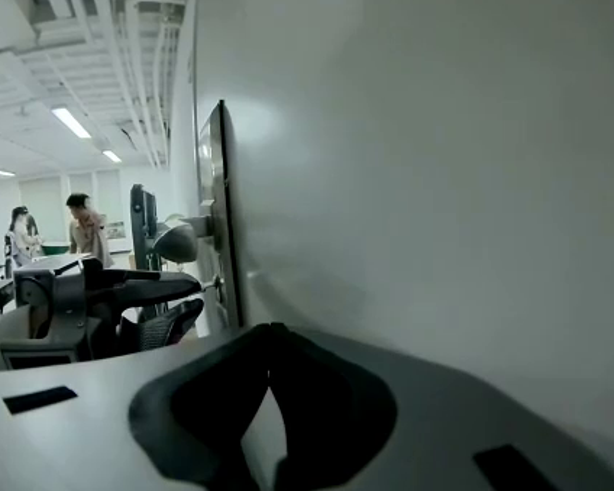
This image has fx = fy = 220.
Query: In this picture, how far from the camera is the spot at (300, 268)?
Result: 122 millimetres
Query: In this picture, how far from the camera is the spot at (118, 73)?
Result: 1028 millimetres
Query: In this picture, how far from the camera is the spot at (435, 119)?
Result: 52 millimetres
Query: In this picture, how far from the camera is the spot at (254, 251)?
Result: 173 millimetres
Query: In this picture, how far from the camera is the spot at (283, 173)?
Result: 118 millimetres
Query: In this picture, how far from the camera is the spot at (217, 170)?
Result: 191 millimetres
